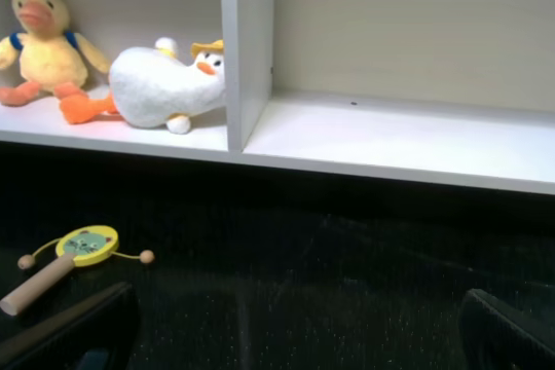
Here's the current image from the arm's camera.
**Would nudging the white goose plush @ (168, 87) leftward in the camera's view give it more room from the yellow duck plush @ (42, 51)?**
no

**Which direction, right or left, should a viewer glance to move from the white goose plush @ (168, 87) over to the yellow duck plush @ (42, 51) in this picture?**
left

